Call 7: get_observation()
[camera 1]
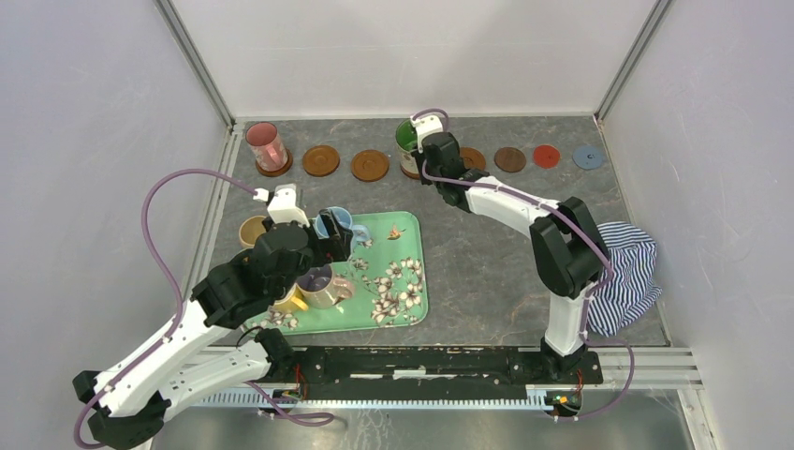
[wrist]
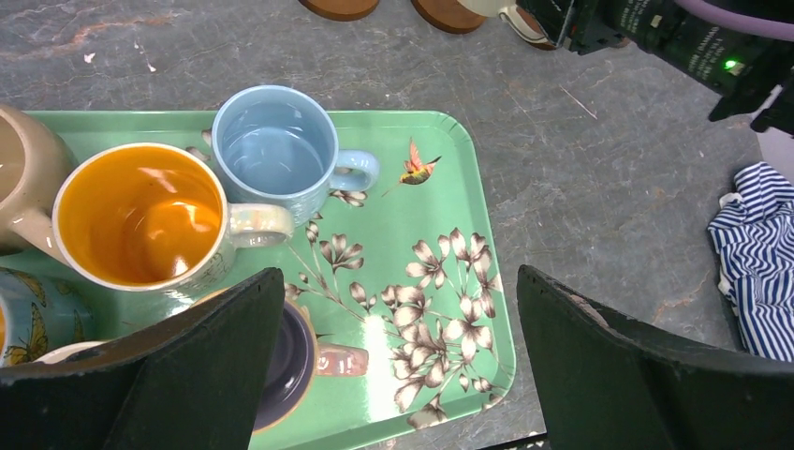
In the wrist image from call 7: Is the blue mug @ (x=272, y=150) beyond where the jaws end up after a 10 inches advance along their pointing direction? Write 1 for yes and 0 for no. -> 0
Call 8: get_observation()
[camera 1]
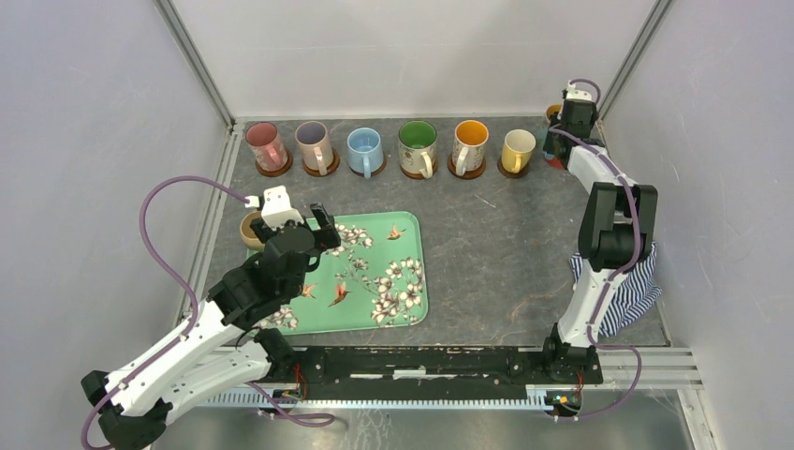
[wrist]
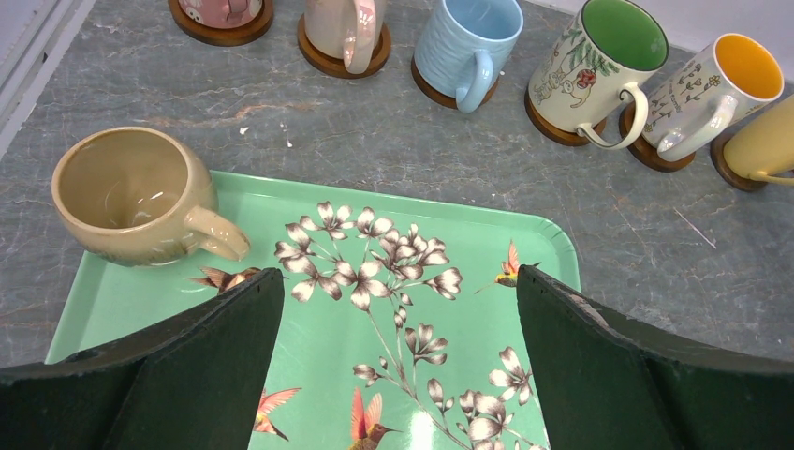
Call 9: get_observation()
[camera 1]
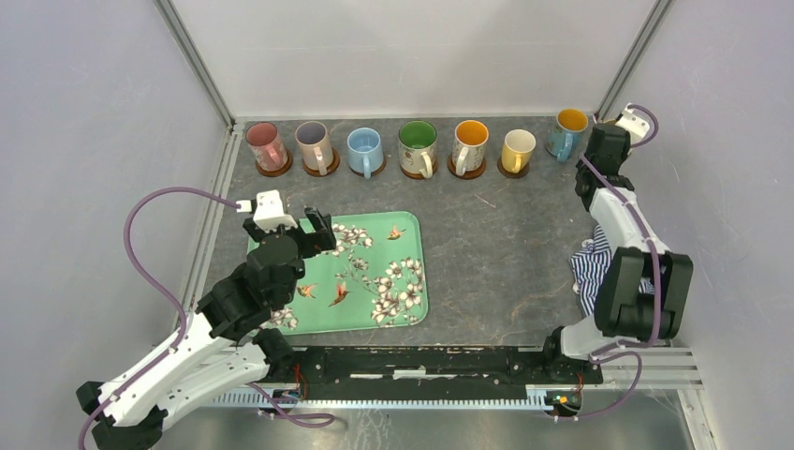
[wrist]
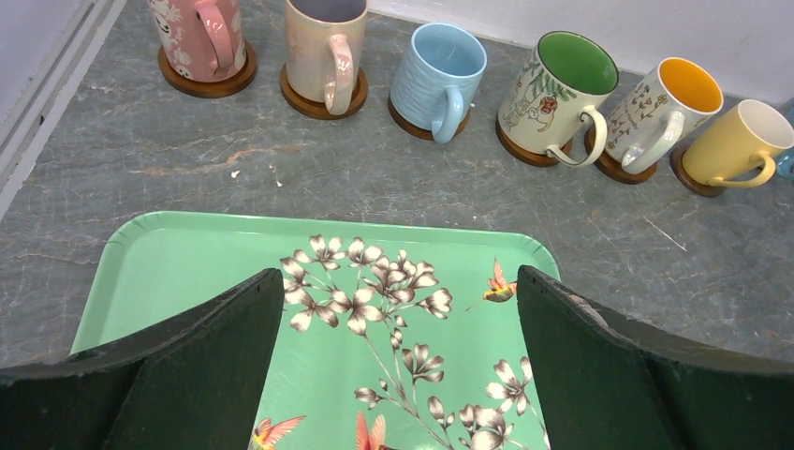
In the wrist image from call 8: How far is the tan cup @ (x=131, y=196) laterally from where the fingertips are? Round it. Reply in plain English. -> 9 inches to the left to line up with the tan cup @ (x=131, y=196).
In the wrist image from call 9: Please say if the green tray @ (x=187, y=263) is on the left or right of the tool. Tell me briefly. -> My answer: left.
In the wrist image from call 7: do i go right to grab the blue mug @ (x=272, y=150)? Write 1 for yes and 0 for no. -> 0
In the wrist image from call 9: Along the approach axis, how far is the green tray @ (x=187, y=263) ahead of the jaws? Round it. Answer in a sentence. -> That'd be 5 inches.
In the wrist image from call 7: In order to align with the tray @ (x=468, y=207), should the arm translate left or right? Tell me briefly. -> Hmm, right.
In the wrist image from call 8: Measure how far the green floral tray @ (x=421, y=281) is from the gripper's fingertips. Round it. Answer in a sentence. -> It measures 10 inches.
